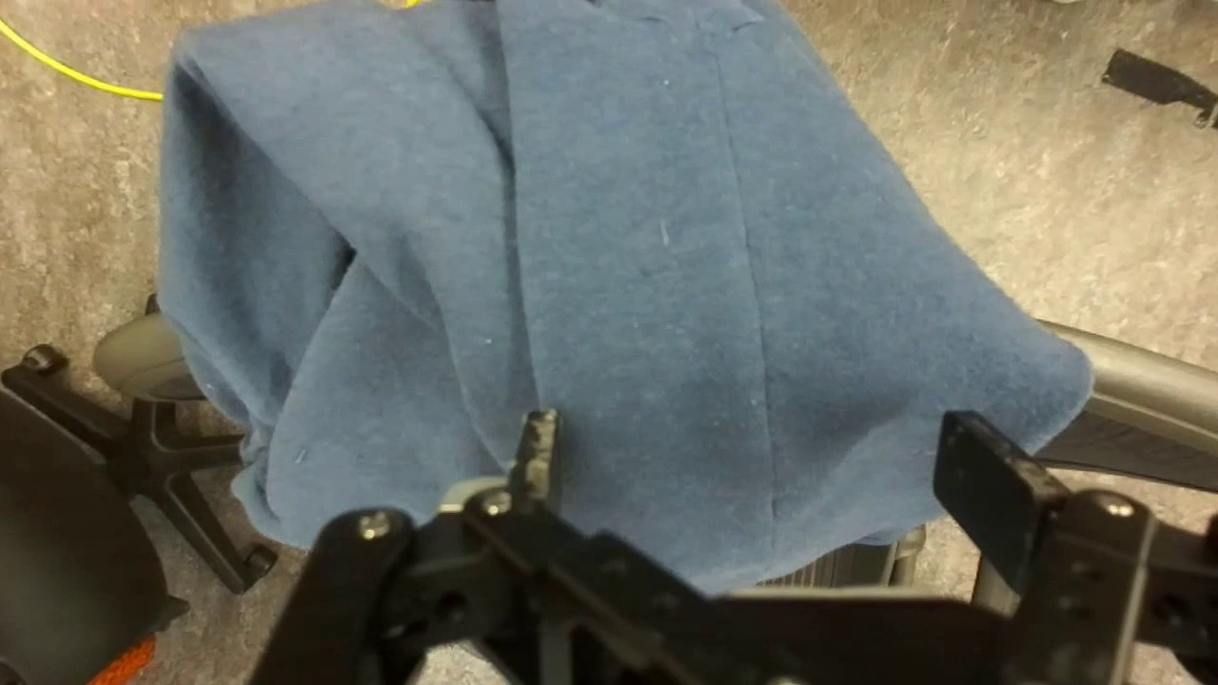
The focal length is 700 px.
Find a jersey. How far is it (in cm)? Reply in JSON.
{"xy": [646, 237], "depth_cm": 15.8}
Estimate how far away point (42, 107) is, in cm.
121.0
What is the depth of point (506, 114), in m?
0.16
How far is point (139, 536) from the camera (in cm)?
90.4
